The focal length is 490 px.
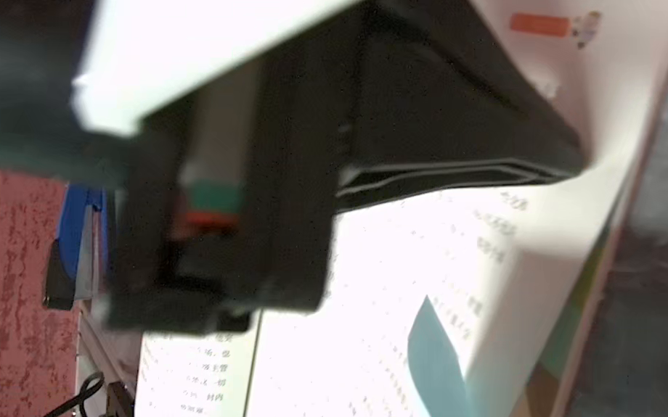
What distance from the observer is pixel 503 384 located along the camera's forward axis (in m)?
0.151

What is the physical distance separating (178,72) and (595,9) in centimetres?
11.8

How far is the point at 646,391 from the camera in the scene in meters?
0.115

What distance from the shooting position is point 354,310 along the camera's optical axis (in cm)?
21.7

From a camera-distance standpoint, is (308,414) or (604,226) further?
(308,414)

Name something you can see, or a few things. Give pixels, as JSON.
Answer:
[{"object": "blue sticky note", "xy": [439, 379]}]

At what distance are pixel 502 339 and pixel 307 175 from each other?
10.2cm

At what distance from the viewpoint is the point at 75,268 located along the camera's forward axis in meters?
0.570

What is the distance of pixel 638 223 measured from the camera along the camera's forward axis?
0.118m

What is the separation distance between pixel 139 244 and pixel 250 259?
1.4 centimetres

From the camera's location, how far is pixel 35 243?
2.319 ft

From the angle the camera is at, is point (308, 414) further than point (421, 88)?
Yes

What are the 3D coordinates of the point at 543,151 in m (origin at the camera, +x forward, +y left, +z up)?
(0.116, -0.053, 0.013)

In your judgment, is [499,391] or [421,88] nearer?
[421,88]

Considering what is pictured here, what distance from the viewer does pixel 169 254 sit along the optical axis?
0.075m

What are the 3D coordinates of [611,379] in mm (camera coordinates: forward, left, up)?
(123, -77, -45)

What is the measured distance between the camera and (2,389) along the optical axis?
0.722 m

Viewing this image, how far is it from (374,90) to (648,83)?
0.081 meters
